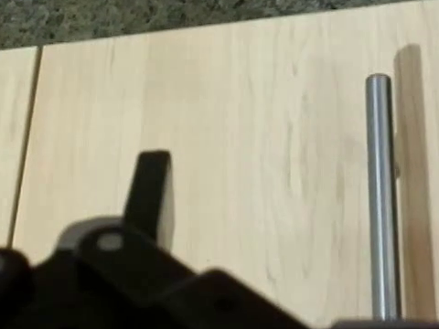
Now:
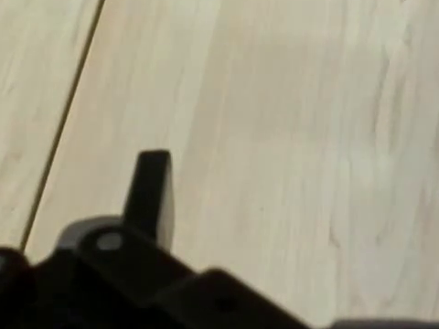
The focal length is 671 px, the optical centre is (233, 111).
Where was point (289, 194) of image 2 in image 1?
[229, 245]
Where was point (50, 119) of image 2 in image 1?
[3, 207]
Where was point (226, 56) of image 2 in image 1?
[156, 134]
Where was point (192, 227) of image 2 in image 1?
hidden
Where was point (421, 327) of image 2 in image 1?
on the gripper
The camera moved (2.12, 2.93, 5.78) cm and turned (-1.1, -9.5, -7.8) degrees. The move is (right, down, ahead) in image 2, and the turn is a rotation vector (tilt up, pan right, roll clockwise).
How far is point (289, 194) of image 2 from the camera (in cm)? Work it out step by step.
Same point in image 1: (229, 245)
Lens distortion: small
Without the rotation = (229, 245) rotated by (1.1, 9.5, 7.8) degrees = (323, 239)
Shift in y = 239 - 194 = 45 px
Pixels from centre = 239 - 111 = 128 px
Depth = (focal length · move down - pixels from centre · move ahead) / shift = (671 · 2.93 - 128 · 5.78) / 45 = (1966.03 - 739.84) / 45 = 1226.19 / 45 = 27.2 cm
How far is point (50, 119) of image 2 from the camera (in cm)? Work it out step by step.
Same point in image 1: (3, 207)
Lens distortion: small
Without the rotation = (3, 207) rotated by (1.1, 9.5, 7.8) degrees = (112, 167)
Shift in x = 112 - 50 = 62 px
Pixels from centre = 112 - 233 = -121 px
Depth = (focal length · move right - pixels from centre · move ahead) / shift = (671 · 2.12 - (-121) · 5.78) / 62 = (1422.52 - (-699.38)) / 62 = 2121.9 / 62 = 34.2 cm
